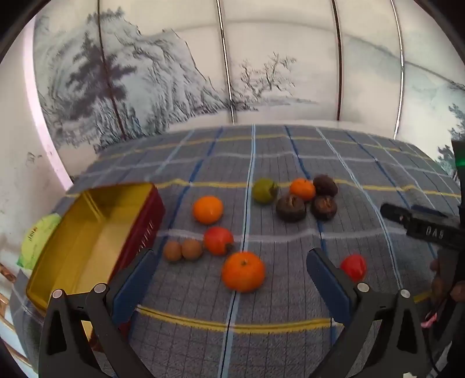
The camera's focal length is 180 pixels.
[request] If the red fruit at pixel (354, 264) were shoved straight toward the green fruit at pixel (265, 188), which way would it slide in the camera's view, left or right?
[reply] Left
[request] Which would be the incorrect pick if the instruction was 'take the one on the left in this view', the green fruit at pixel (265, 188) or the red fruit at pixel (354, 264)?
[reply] The red fruit
